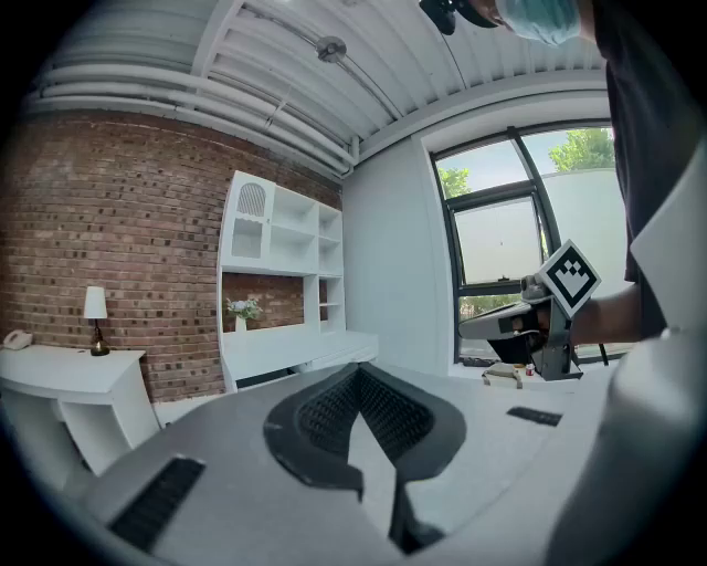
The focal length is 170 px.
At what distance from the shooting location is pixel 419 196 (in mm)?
1426

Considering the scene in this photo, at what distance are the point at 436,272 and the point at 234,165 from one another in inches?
78.80

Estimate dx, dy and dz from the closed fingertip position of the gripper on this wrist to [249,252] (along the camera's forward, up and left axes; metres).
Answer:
(0.864, 0.236, 0.697)

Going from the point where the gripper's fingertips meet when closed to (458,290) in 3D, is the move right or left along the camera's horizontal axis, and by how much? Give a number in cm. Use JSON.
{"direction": "right", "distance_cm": 94.9}

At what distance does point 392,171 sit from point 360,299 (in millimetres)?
1440

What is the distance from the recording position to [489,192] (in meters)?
1.19

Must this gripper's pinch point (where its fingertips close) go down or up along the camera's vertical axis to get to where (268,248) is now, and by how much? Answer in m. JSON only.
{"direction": "up", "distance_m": 0.273}

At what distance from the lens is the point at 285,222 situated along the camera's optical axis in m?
1.42

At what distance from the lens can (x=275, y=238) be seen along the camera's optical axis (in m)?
1.32

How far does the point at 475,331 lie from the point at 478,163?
2.00 meters

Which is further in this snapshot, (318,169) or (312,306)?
(318,169)

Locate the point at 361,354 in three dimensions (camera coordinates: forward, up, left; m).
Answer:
(1.128, -0.523, -0.046)

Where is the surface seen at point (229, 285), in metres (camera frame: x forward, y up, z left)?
(1.086, -0.038, 0.948)

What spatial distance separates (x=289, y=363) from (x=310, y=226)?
3.752ft

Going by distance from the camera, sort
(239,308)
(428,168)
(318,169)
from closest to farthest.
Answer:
1. (239,308)
2. (428,168)
3. (318,169)

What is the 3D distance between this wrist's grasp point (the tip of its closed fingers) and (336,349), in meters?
0.96

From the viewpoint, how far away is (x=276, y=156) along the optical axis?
1.44 meters

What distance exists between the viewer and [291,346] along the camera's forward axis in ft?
3.34

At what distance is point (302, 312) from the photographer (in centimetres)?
154.8

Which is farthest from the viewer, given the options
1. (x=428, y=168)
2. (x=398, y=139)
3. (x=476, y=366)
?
(x=398, y=139)

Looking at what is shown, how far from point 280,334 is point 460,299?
1.65 meters

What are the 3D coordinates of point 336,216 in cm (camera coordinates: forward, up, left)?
(166.0, 66.9, 19.5)

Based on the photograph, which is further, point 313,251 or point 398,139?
point 398,139

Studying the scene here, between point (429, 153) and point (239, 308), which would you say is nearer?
point (239, 308)

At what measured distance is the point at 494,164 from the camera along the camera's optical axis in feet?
3.81

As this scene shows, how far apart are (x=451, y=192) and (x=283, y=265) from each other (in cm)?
172.1

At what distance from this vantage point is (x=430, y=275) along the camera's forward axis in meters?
1.33
